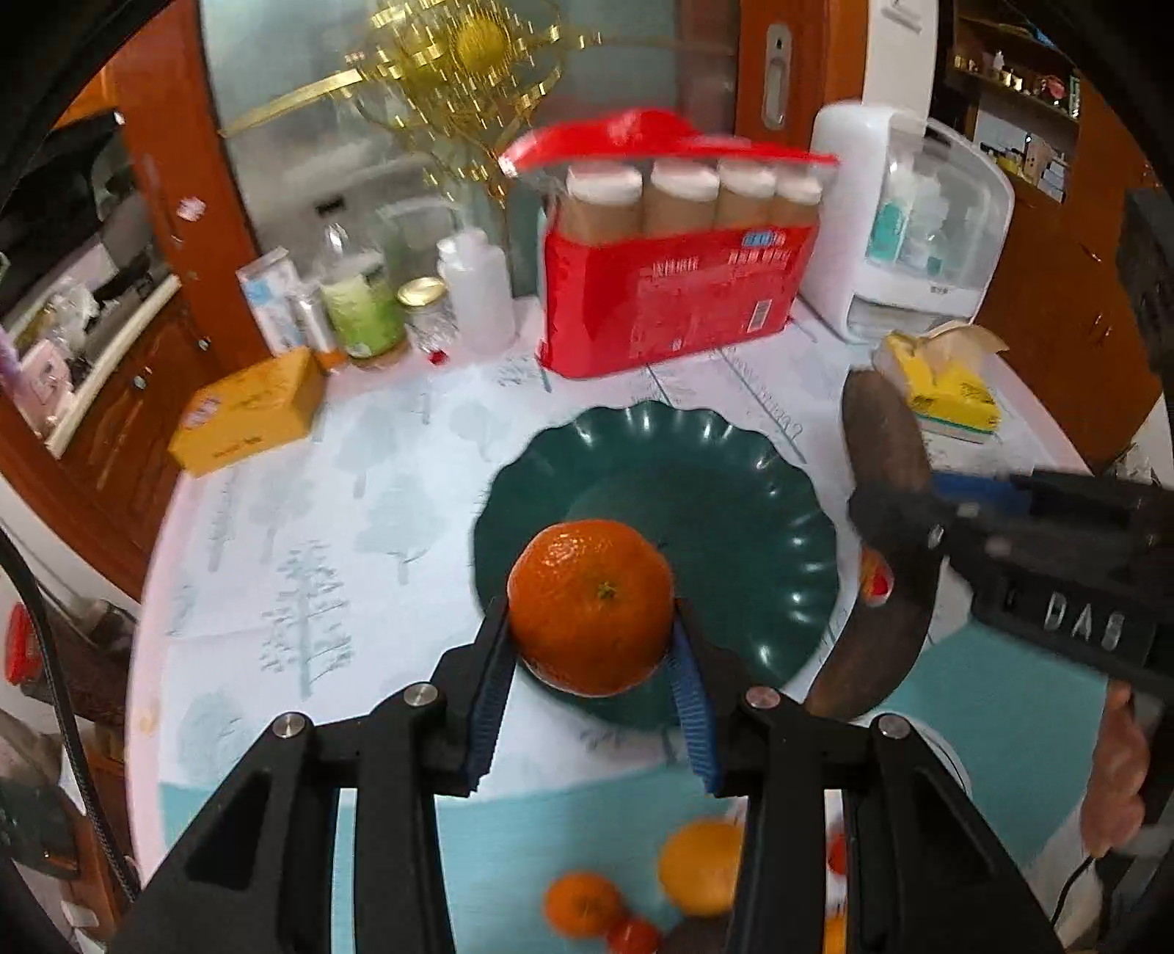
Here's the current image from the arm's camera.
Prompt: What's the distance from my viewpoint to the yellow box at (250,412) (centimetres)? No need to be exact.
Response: 35 cm

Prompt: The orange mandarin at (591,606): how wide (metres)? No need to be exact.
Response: 0.04 m

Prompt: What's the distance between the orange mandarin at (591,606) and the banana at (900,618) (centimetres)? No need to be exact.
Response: 11 cm

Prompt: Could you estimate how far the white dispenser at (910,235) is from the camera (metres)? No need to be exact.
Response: 0.37 m

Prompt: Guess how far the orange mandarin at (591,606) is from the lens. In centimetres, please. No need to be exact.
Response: 10 cm

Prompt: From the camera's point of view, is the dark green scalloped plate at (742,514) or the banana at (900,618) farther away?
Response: the dark green scalloped plate

